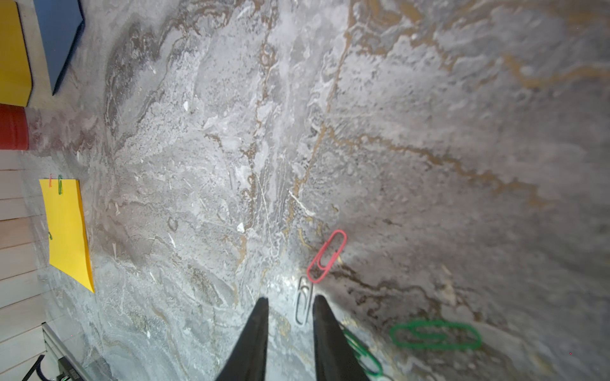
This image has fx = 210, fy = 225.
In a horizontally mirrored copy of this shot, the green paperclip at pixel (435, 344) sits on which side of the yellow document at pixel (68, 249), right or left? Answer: left
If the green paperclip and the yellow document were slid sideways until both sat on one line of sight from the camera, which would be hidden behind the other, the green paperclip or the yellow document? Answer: the yellow document
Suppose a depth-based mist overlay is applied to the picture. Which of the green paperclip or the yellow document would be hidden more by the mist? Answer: the yellow document
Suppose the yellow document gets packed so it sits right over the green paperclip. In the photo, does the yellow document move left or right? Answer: right
